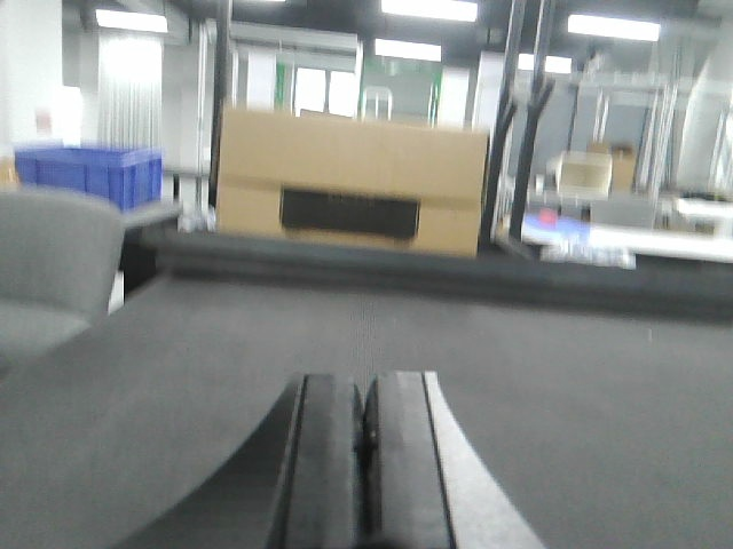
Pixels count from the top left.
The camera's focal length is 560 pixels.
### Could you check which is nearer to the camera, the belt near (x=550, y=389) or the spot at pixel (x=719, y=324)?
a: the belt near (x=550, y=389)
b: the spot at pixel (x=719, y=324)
a

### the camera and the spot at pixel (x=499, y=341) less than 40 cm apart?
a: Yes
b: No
b

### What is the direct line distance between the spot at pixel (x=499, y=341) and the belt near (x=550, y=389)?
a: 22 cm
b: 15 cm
b

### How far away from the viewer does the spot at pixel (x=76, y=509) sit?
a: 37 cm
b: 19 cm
a

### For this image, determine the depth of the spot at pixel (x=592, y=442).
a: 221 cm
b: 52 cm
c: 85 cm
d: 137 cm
b

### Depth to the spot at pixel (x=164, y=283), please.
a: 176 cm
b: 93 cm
b

